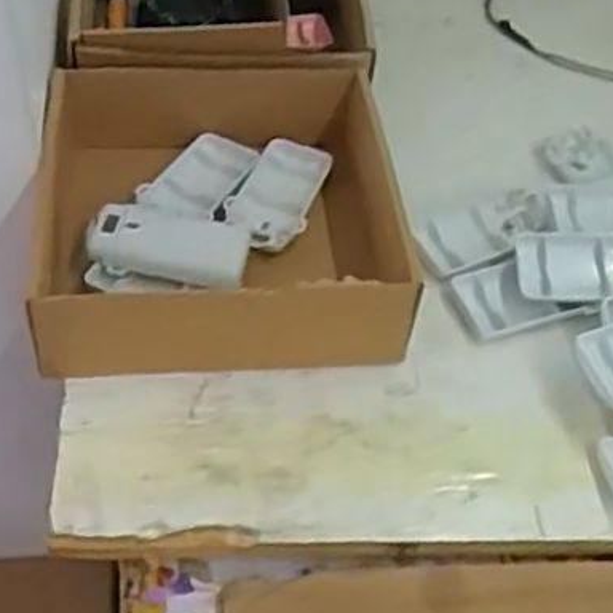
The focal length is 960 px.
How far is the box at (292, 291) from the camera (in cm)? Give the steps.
Edges: (29, 271), (422, 271)
Actual size ≈ 23.2 cm
Size in pixels = 422 - 29 = 393 px
Depth = focal length * actual size / size in pixels = 960 * 23.2 / 393 = 56.7 cm
